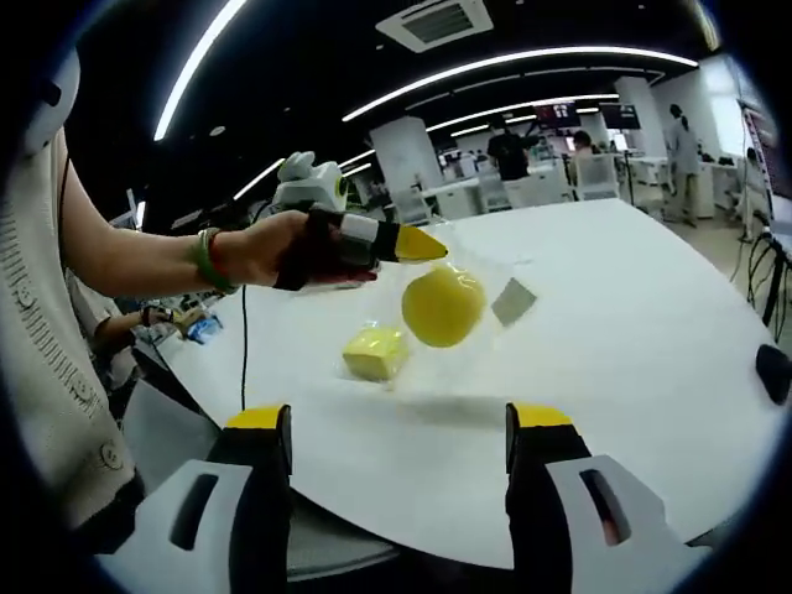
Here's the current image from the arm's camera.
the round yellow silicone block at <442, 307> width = 0.076 meters
